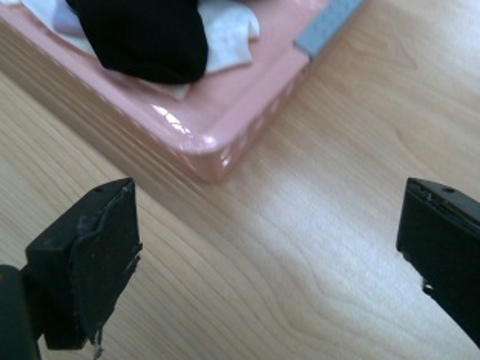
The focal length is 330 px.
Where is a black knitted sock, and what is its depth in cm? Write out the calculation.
Location: (143, 26)
Opposite edges: (88, 38), (204, 38)
Apparent size = 204 − 88 = 116 px
Actual size ≈ 7.2 cm
Distance from the camera = focal length × actual size / apparent size = 330 × 7.2 / 116 = 20.5 cm
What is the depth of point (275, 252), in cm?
19.7
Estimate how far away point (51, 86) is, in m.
0.238
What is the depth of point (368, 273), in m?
0.191
